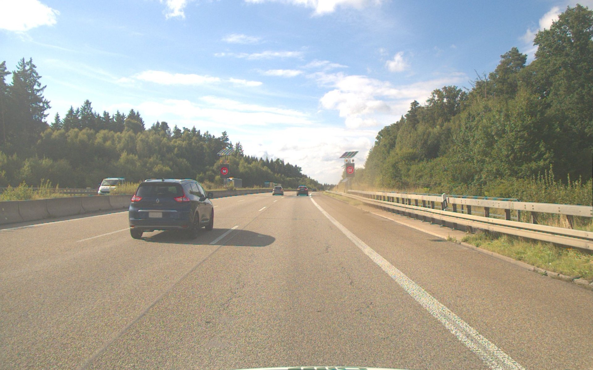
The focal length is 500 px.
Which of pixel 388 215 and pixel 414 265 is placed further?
pixel 388 215

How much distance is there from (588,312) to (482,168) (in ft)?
194

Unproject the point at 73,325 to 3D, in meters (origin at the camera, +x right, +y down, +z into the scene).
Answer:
(-2.48, 1.50, 5.43)

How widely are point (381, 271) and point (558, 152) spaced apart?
52953 mm

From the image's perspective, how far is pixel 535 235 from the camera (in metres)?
10.6

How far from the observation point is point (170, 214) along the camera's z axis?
473 inches

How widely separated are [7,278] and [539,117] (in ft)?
186

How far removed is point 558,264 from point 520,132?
2008 inches

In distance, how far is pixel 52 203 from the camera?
2214 cm

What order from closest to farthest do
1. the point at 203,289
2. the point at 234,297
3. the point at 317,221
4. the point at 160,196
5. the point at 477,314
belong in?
1. the point at 477,314
2. the point at 234,297
3. the point at 203,289
4. the point at 160,196
5. the point at 317,221

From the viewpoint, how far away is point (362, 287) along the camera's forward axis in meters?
7.62

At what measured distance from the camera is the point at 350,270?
9275 mm

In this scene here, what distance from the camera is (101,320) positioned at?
5.70 metres

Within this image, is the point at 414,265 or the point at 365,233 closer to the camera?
the point at 414,265

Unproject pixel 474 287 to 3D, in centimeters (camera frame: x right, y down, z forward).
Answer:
(272, 158, 783)

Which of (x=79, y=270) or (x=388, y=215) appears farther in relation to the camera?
(x=388, y=215)

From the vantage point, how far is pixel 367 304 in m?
6.52

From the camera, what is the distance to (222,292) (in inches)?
281

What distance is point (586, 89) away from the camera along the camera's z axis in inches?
2867

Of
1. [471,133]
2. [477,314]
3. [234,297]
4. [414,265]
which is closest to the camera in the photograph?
[477,314]

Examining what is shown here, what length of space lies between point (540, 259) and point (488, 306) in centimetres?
387

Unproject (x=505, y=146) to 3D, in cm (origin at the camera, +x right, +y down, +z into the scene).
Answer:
(2265, -374, 5522)

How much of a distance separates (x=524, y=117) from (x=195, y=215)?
167 feet
